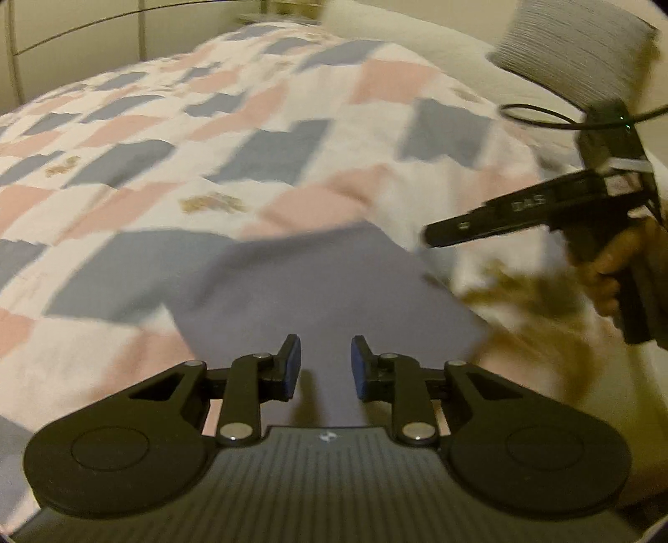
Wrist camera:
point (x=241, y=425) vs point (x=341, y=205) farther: point (x=341, y=205)
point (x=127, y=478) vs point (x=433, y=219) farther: point (x=433, y=219)
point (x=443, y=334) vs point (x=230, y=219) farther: point (x=230, y=219)
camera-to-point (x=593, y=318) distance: 27cm
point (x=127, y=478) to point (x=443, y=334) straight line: 25cm
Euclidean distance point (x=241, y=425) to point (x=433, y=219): 32cm
